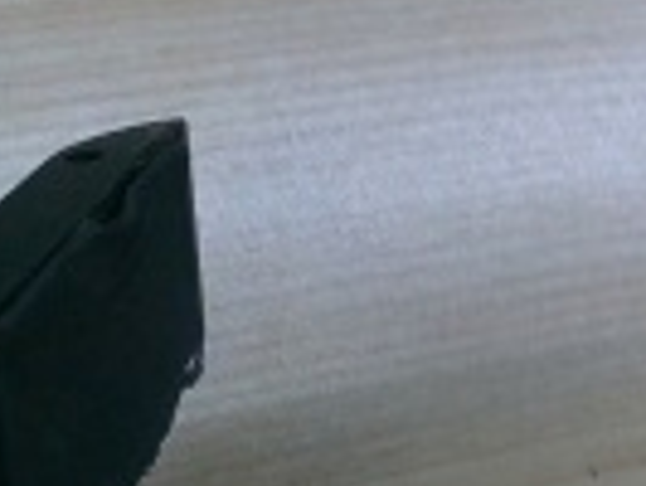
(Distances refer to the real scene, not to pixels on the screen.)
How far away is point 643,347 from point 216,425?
0.184 feet

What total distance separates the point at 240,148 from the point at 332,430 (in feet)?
0.13

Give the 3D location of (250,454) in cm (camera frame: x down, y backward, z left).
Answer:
(2.5, -13.5, 0.8)

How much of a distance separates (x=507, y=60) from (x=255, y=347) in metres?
0.06

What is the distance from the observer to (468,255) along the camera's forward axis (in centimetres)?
14.3

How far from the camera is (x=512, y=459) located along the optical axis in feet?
0.44

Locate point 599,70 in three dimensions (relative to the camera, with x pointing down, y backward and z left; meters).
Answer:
(-0.026, -0.152, -0.041)

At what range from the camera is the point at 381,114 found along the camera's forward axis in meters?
0.15

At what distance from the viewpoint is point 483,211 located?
14.5 cm

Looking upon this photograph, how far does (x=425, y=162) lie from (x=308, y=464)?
0.140 feet

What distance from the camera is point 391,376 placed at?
138 millimetres

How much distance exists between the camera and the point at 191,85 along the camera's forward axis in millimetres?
149

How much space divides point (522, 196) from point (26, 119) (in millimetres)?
68

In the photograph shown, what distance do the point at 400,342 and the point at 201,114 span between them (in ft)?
0.14

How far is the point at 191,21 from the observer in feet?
0.50

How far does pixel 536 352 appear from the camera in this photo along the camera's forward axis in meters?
0.14

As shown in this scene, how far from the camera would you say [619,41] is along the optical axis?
15.3 cm

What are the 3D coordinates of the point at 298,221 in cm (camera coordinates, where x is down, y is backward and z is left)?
(-0.3, -14.4, 0.3)
